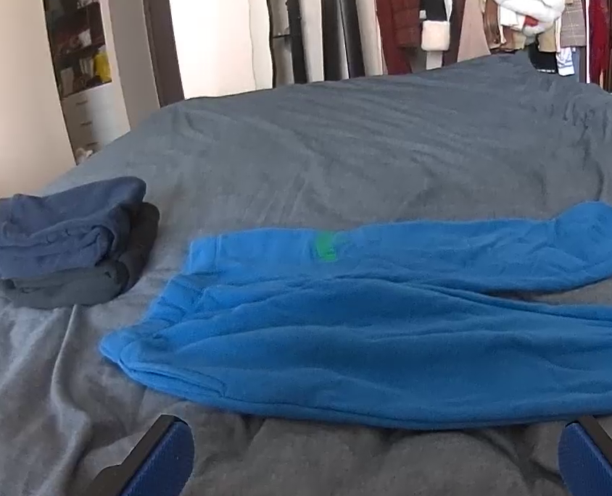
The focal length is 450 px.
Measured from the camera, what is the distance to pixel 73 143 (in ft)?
11.68

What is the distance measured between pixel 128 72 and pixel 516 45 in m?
2.91

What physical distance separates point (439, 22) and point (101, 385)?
5.048 feet

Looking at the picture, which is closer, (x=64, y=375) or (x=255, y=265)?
(x=64, y=375)

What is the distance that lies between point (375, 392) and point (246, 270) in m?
0.24

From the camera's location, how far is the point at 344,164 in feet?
2.58

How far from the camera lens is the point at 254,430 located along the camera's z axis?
317 millimetres

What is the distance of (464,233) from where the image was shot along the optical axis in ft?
1.67

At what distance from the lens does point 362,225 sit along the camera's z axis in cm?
58.0

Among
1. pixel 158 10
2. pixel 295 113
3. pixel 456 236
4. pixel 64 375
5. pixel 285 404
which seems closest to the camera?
pixel 285 404

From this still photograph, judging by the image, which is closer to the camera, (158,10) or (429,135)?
(429,135)

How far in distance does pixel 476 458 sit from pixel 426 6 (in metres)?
1.59

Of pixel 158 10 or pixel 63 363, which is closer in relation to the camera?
pixel 63 363

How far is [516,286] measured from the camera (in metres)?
0.40

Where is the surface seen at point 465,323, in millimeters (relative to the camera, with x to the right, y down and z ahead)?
(130, 61, 346)

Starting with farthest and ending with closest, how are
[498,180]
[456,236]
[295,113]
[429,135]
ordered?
1. [295,113]
2. [429,135]
3. [498,180]
4. [456,236]

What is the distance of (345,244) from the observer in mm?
522

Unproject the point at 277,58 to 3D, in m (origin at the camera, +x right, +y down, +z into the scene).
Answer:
(-0.156, -0.882, 1.960)

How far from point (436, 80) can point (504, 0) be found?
42.0 centimetres

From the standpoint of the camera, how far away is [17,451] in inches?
10.29

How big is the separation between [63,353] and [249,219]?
328mm

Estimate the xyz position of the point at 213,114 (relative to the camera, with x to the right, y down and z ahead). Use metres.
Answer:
(-0.304, -0.428, 1.376)

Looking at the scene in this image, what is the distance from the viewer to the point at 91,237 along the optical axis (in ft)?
1.62
